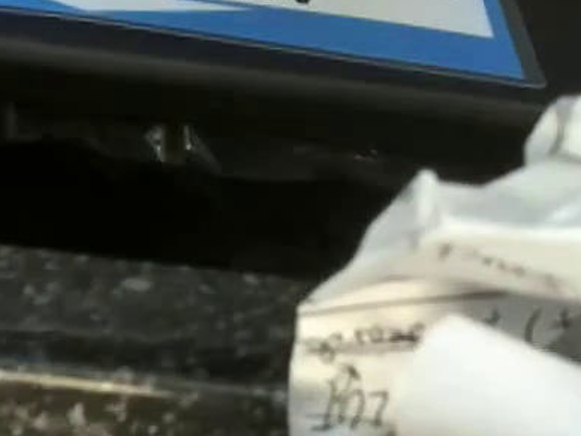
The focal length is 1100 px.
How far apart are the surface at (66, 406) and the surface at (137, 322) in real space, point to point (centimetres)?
1.8cm
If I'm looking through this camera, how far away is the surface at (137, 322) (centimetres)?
17.4cm
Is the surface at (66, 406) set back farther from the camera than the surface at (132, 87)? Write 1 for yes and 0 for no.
0
